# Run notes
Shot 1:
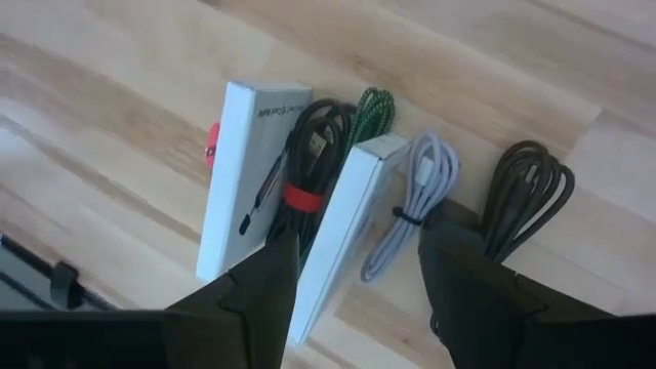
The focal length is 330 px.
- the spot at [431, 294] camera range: 0.099 m
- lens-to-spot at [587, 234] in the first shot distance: 0.206 m
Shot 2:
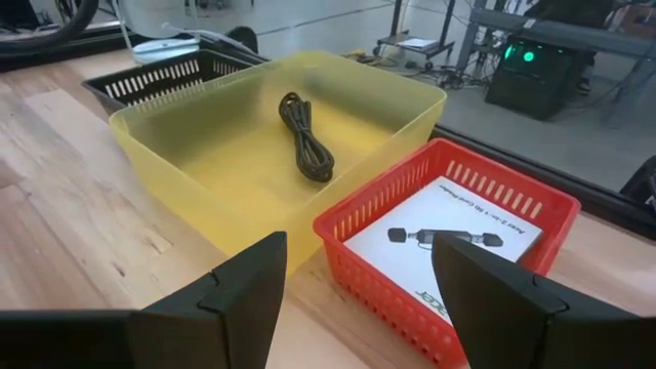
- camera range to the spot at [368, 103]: 0.390 m
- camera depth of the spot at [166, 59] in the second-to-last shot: 0.261 m
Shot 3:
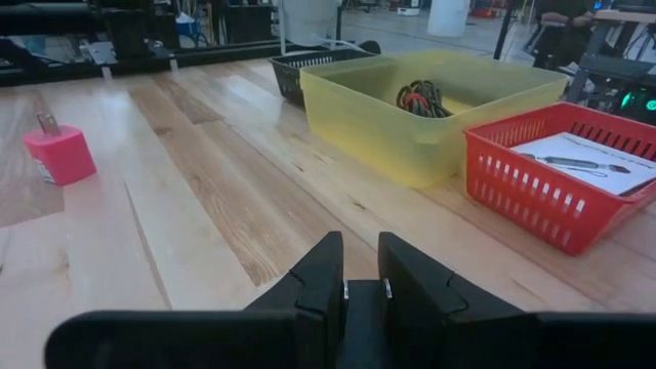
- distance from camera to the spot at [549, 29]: 3.056 m
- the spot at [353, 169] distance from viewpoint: 0.316 m
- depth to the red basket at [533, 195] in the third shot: 0.225 m
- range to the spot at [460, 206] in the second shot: 0.248 m
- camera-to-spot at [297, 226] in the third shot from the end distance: 0.241 m
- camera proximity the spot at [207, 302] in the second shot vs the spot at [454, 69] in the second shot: The spot at [207, 302] in the second shot
